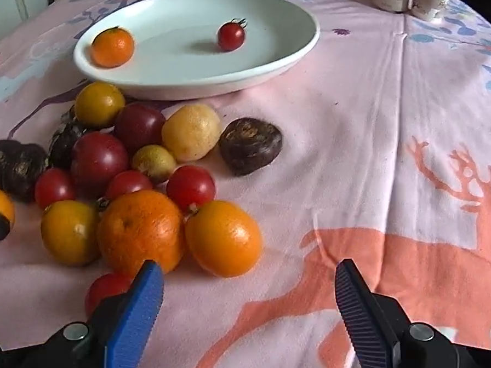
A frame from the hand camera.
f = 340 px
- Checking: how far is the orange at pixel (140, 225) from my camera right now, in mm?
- 150 mm
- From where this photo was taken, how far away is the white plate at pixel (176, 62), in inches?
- 13 in
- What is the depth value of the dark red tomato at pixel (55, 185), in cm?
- 19 cm
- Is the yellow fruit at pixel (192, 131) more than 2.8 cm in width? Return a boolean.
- true
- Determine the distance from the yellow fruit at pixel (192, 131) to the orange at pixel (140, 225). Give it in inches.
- 3 in
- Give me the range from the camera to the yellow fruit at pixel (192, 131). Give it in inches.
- 8 in
